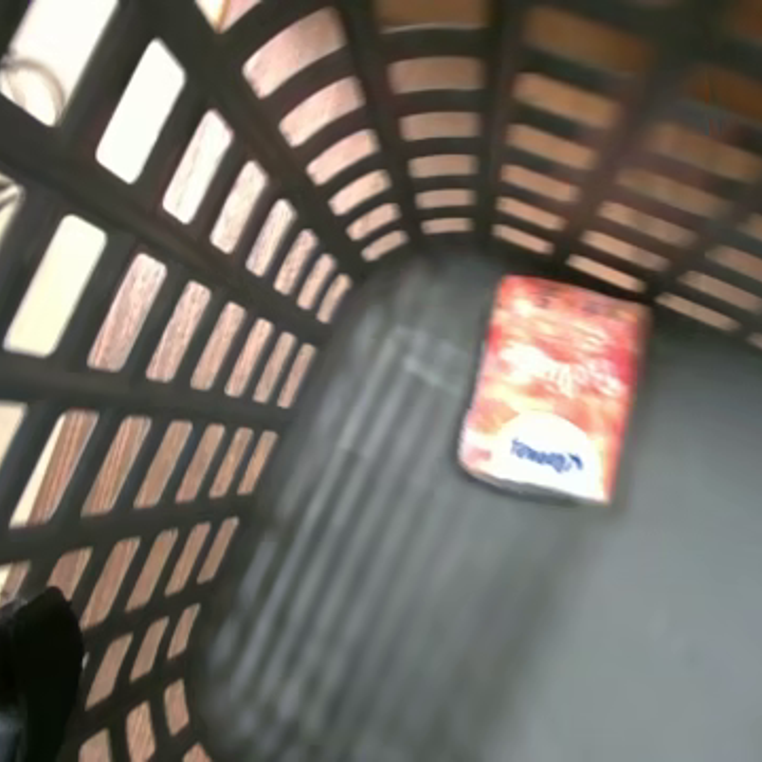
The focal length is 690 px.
the red packet from gripper fingertips ... 160 mm
